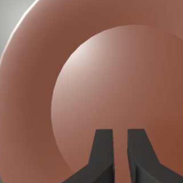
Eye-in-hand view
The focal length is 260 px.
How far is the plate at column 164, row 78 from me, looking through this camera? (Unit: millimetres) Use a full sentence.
The distance from the camera to the plate at column 164, row 78 is 175mm.
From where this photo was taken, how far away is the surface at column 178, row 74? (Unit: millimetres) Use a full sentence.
The surface at column 178, row 74 is at a depth of 172mm.
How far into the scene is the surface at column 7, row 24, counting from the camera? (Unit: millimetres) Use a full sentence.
From where the picture was taken, the surface at column 7, row 24 is about 243mm away.
